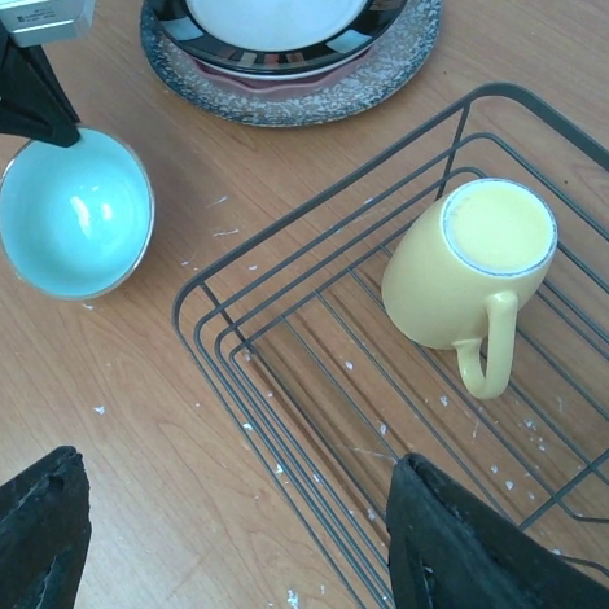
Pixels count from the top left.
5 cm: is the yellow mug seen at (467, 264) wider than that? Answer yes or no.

yes

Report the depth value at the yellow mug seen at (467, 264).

0.250 m

